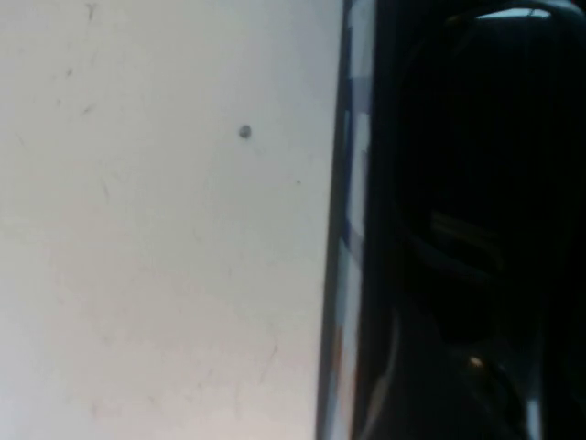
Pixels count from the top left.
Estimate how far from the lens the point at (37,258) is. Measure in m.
0.146

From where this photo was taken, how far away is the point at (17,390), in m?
0.153

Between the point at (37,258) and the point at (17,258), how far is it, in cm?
0.5

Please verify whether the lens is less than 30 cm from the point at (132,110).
yep

